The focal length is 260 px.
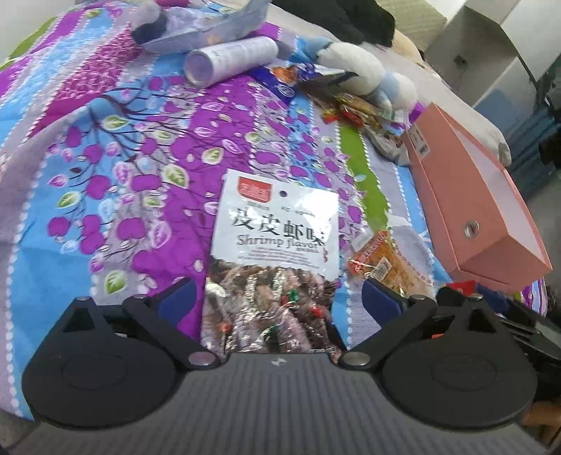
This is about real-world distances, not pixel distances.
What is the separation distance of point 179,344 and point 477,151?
2.151ft

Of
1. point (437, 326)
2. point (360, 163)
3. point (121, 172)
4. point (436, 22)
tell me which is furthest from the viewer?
point (436, 22)

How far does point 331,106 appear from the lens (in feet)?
1.39

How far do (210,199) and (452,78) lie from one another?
98.58 inches

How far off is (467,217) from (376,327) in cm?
20.5

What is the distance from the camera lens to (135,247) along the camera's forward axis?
0.561 feet

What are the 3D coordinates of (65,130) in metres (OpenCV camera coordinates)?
(-0.183, -0.076, 0.156)

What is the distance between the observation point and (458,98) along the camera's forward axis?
2.970 feet

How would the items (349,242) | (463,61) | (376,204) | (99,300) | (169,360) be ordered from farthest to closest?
(463,61) → (376,204) → (349,242) → (99,300) → (169,360)

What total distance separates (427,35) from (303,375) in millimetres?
2344

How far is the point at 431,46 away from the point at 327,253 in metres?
2.28

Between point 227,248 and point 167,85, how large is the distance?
23.3 cm

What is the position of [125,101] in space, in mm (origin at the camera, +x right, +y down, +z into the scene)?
(-158, -121, 214)

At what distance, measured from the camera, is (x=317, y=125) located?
38.4cm

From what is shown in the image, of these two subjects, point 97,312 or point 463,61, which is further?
point 463,61

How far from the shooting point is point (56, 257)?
13.6 cm

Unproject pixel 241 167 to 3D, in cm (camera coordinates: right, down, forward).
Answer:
(-4.0, -5.3, 25.9)

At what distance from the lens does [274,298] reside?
0.18 metres

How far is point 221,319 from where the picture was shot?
0.537 feet

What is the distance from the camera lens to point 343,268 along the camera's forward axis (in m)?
0.24

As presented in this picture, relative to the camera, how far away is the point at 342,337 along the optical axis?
20.3 cm

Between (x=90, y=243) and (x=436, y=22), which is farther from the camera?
(x=436, y=22)

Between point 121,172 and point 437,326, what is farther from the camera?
point 121,172
